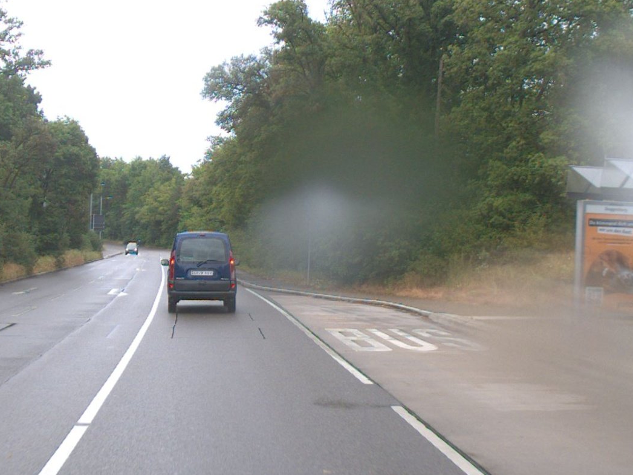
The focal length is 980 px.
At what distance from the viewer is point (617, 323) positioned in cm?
1804

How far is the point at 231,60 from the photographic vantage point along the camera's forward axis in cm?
4145

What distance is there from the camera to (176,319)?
21.2m

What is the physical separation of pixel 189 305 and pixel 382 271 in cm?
1049

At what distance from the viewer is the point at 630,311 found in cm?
1842

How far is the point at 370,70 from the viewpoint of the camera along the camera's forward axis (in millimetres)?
33487

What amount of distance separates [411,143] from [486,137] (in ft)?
10.9

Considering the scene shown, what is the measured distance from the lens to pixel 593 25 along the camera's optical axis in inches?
1194

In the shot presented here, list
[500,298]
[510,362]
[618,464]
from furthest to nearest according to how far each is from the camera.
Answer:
[500,298], [510,362], [618,464]

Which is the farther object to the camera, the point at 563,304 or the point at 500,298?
the point at 500,298

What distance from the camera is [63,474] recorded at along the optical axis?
640 centimetres

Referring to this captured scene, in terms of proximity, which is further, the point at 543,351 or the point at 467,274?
the point at 467,274

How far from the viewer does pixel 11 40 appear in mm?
78662

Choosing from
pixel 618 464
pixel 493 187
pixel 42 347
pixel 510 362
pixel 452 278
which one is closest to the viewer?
pixel 618 464

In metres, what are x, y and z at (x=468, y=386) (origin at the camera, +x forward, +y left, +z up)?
(11.04, -1.70, -1.60)

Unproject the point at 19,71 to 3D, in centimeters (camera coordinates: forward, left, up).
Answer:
(7598, 2350, 1255)

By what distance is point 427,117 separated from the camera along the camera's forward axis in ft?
124

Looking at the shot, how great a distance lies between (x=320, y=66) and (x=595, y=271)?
20510 millimetres

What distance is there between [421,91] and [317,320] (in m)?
18.9

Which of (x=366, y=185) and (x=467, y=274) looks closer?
(x=467, y=274)

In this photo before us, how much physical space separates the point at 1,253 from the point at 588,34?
21532 mm

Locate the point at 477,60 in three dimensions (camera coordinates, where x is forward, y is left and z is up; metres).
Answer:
(31.96, -5.18, 5.42)

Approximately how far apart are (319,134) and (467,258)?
29.8 ft
